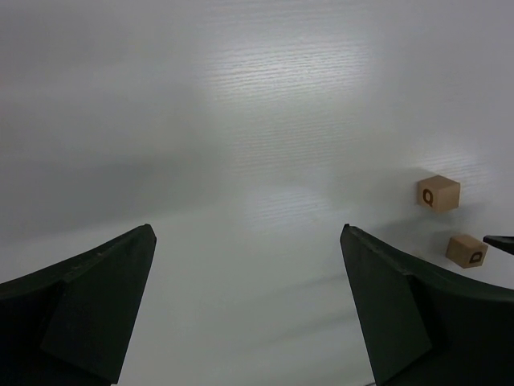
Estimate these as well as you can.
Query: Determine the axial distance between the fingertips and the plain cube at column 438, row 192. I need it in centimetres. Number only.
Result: 13.1
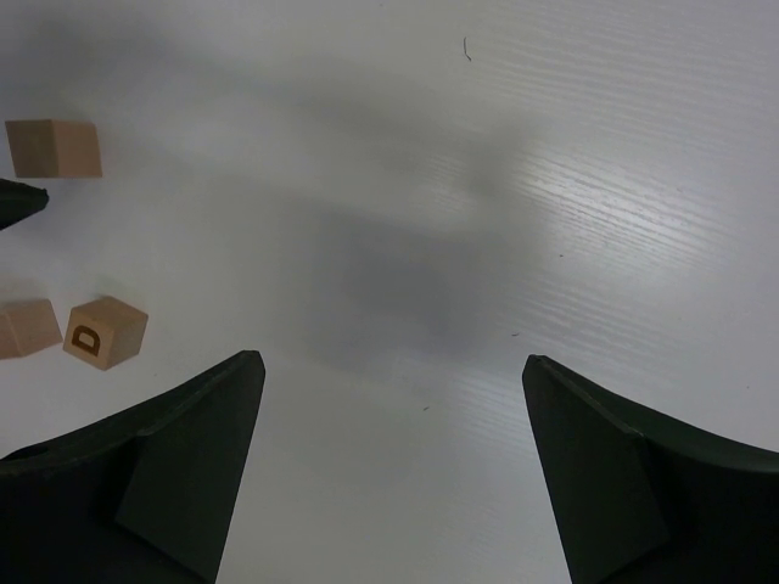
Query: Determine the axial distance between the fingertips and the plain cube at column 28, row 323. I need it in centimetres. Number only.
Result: 10.3
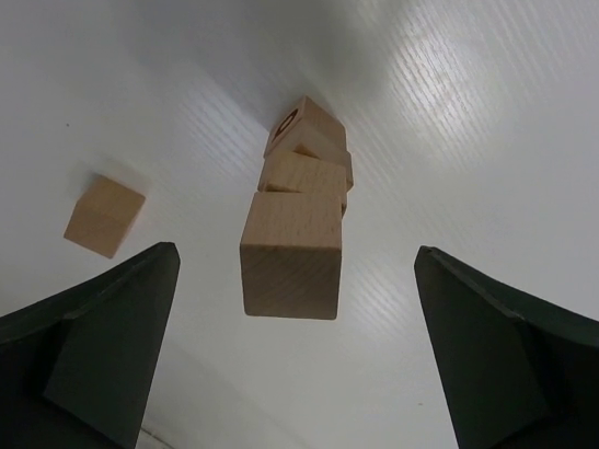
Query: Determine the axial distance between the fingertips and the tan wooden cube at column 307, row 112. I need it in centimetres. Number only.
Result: 8.2
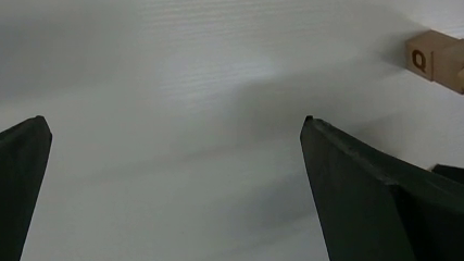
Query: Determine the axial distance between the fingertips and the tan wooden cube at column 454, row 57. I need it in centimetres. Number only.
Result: 13.6
